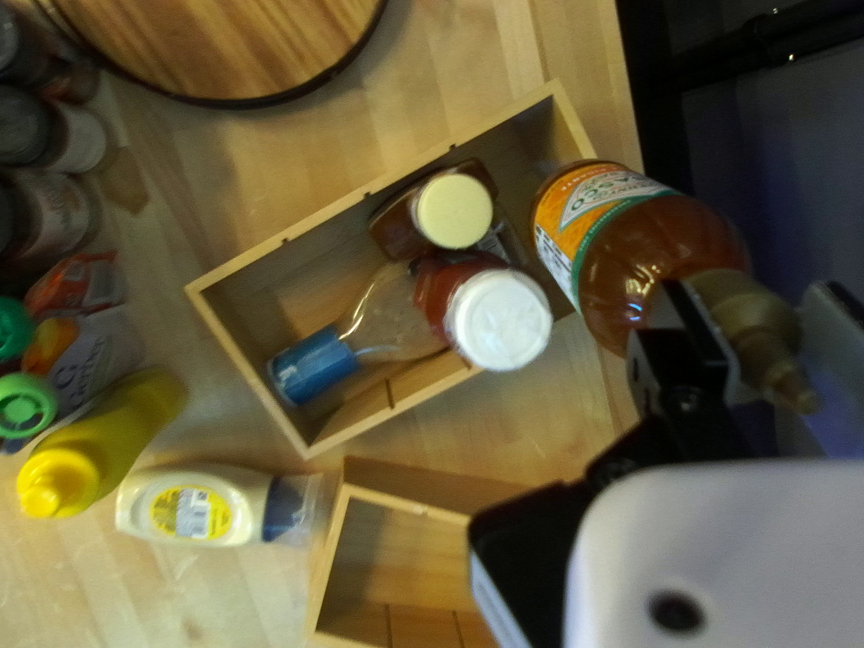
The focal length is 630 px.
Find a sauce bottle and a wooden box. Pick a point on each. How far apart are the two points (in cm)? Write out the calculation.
Sauce bottle: at (82, 458), depth ≈ 34.7 cm
Wooden box: at (274, 296), depth ≈ 48.0 cm
Difference in the image plane ≈ 10.9 cm
Depth difference = 48.0 - 34.7 = 13.3 cm
Distance = √(difference in the image plane² + depth difference²) = √(10.9² + 13.3²) = 17.2 cm
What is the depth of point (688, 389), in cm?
11.7
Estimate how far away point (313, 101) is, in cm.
47.1
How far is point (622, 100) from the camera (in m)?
0.527
